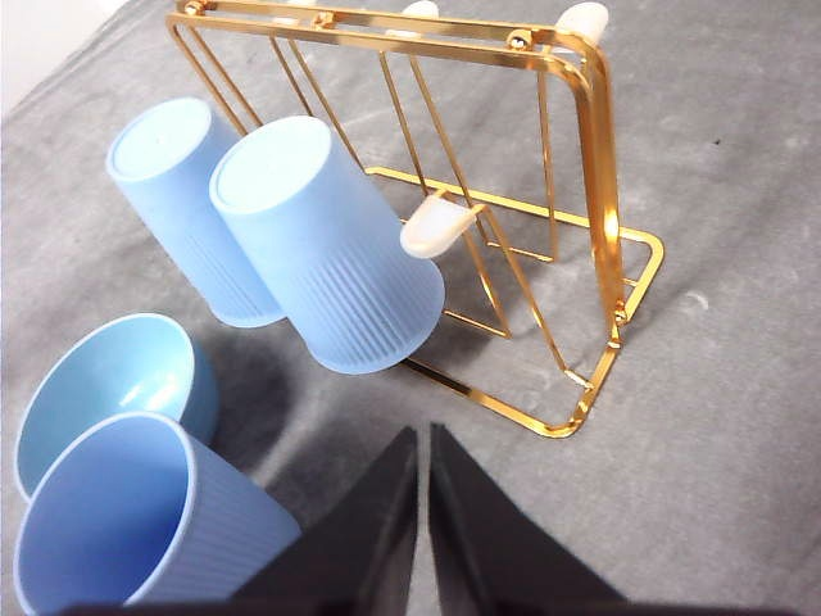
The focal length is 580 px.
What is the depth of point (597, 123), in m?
0.193
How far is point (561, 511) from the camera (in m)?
0.270
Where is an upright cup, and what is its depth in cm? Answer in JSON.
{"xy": [130, 528], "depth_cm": 27.7}
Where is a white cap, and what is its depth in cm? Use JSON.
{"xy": [439, 226], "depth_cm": 19.3}
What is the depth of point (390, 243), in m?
0.258
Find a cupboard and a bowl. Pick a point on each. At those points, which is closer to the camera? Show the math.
Cupboard: pixel (604, 257), depth ≈ 24.1 cm
Bowl: pixel (116, 377), depth ≈ 37.4 cm
Compare the depths: 24.1 < 37.4
Closer: cupboard
